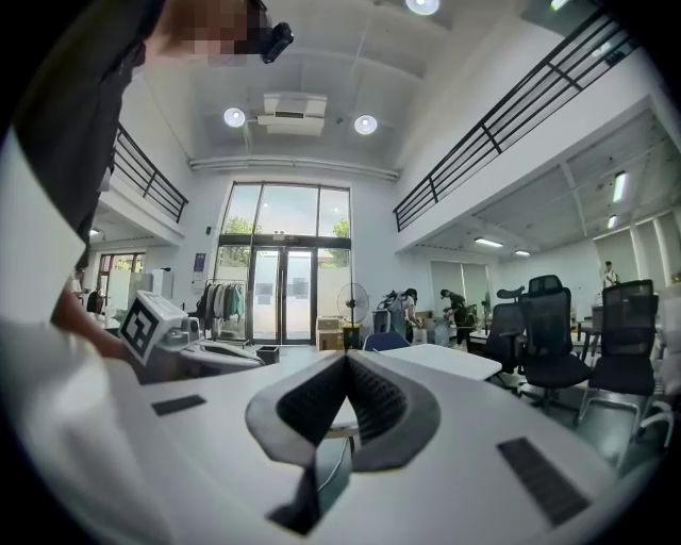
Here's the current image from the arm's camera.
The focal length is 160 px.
Estimate the camera's range to the surface at (x=266, y=244). Report lengths in cm. Round it. Format: JSON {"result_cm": 388}
Quick one: depth of the surface at (x=273, y=217)? Report lengths in cm. Round it. Format: JSON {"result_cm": 410}
Compare the surface at (x=311, y=146) with the surface at (x=260, y=291): which one is closer to the camera? Format: JSON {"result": "surface at (x=260, y=291)"}
Distance, the surface at (x=326, y=134) to the surface at (x=311, y=146)? Report lengths in cm. Round it. Format: JSON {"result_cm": 59}
How far is the surface at (x=384, y=238) from me, looking through this camera? Report lengths in cm. Round it. Format: JSON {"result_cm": 448}
